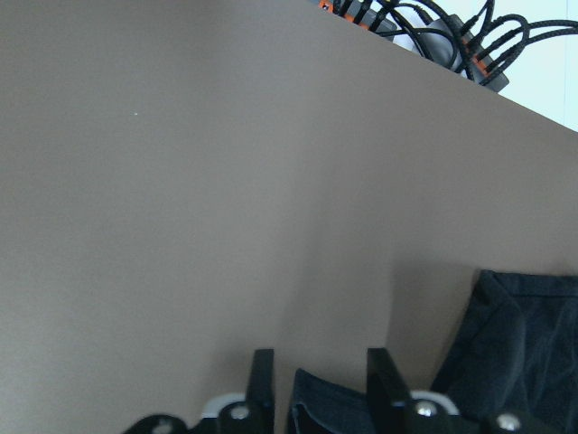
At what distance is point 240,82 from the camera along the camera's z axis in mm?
277

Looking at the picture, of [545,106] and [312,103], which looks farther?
[545,106]

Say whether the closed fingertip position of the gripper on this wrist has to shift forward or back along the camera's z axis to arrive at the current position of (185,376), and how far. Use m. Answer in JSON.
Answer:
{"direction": "forward", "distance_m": 0.060}

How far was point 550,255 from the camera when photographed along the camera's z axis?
1.027ft

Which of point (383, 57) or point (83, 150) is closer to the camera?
point (83, 150)

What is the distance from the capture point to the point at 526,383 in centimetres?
27.4

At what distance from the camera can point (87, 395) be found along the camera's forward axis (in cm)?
20.6

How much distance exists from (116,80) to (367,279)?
0.648ft

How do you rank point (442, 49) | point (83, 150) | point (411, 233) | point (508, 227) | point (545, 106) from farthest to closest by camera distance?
point (545, 106) → point (442, 49) → point (508, 227) → point (411, 233) → point (83, 150)

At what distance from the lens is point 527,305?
0.29 m

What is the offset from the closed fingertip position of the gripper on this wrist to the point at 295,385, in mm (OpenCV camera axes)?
(-10, 36, 74)

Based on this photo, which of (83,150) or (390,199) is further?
(390,199)

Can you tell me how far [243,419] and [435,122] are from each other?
27.2 cm

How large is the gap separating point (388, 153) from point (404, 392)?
20.3 cm

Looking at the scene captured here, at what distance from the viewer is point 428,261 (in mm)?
282

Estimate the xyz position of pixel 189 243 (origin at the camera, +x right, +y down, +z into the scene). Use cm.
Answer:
(-5.9, 1.6, 24.0)

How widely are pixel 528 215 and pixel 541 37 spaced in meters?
0.18

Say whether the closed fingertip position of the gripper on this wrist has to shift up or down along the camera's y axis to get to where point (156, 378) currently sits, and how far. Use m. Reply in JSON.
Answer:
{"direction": "down", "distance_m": 0.026}

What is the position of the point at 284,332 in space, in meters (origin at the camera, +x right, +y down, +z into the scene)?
(-0.005, 0.067, 0.242)

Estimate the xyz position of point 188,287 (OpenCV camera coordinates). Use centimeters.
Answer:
(-5.8, 3.9, 23.3)

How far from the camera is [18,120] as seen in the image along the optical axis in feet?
0.75

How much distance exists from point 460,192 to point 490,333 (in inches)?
4.05

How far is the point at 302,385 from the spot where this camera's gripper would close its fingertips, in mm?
83

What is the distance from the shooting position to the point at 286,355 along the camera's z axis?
239mm

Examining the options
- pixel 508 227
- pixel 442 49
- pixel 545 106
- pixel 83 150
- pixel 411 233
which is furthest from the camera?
pixel 545 106

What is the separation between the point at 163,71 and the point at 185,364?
0.18 metres

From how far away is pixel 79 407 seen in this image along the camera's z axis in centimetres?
20.4
